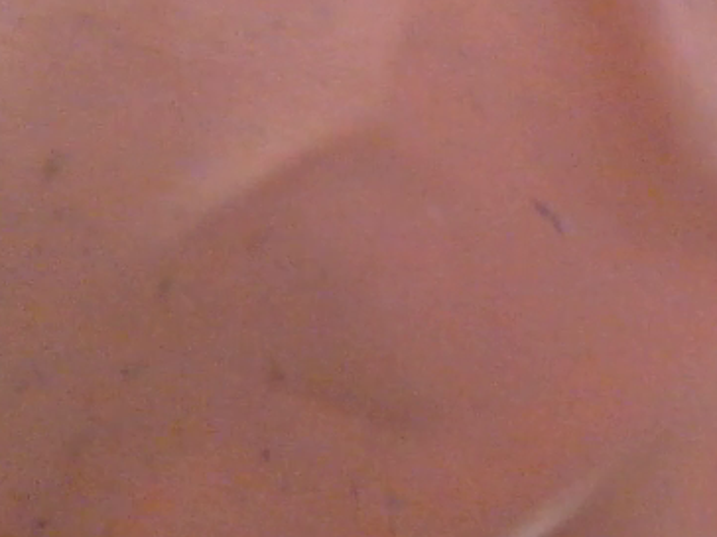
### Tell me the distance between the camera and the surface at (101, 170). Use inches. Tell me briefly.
It's about 3.8in away.

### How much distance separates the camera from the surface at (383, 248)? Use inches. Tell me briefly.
I'd say 4.3in.

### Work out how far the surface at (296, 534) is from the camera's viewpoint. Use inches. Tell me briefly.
Estimated at 4.2in.

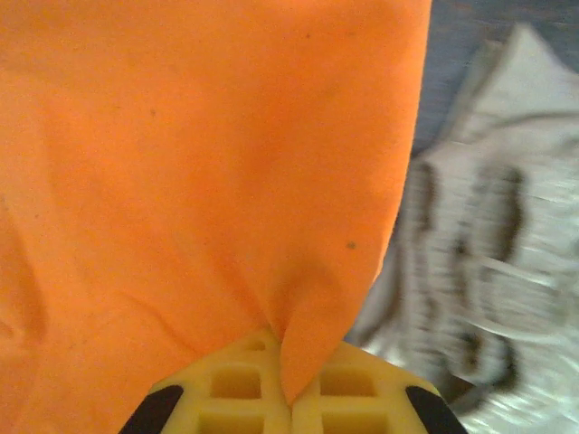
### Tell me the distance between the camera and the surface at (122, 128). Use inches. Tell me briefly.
It's about 6.7in away.

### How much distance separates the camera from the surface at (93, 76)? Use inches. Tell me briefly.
I'd say 6.5in.

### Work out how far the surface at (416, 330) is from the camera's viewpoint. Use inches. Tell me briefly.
Estimated at 8.8in.

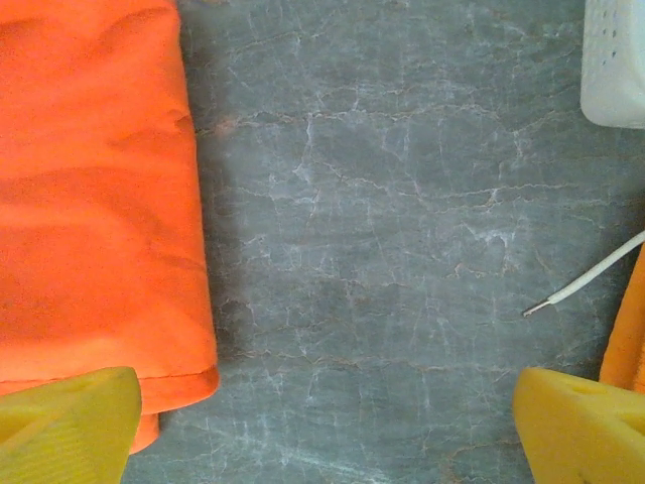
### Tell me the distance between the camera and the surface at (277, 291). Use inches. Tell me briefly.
It's about 10.8in away.

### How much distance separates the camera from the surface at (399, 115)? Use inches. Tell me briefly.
I'd say 11.0in.

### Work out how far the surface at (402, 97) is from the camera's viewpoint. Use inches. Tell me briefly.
Estimated at 11.0in.

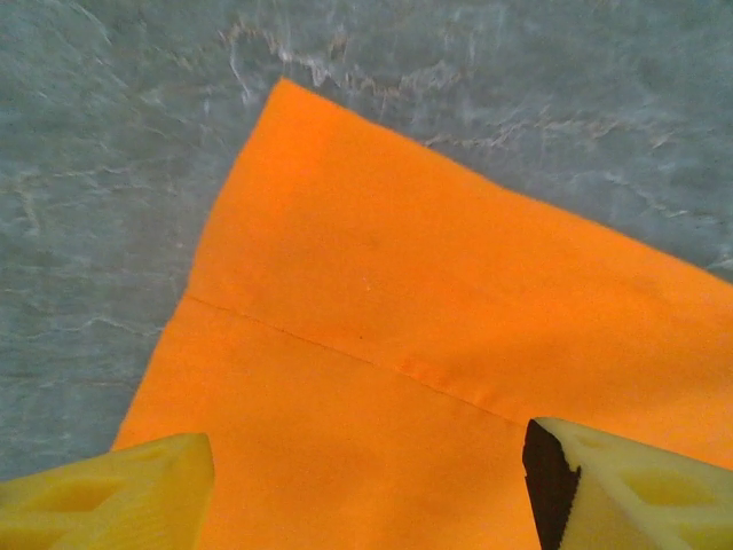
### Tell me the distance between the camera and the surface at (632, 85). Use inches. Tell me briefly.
It's about 6.4in away.

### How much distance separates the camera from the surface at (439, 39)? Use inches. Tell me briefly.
I'd say 6.2in.

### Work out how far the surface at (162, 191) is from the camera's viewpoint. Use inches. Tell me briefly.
Estimated at 6.1in.

